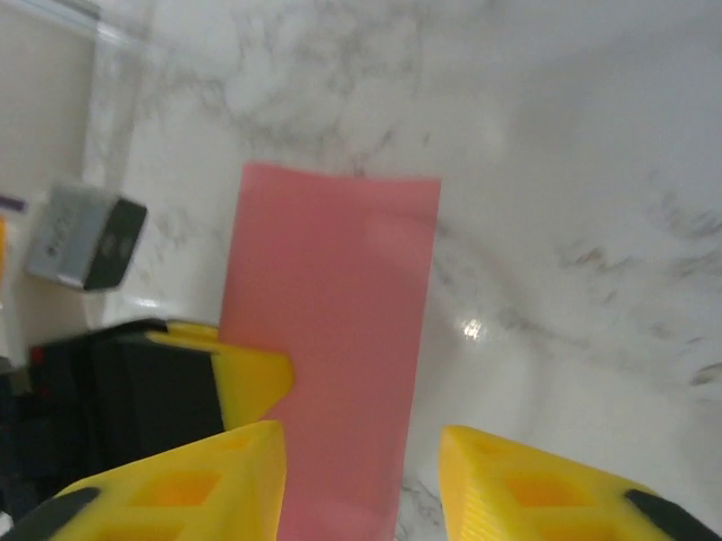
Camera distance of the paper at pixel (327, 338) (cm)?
Roughly 20.8 centimetres
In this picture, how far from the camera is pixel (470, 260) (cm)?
Roughly 16.5 centimetres
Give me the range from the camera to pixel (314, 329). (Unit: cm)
Roughly 21.4 centimetres
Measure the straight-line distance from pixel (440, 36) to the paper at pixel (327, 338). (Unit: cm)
Roughly 14.0 centimetres
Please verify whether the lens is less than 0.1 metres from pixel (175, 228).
Nope
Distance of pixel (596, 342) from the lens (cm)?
Roughly 13.2 centimetres
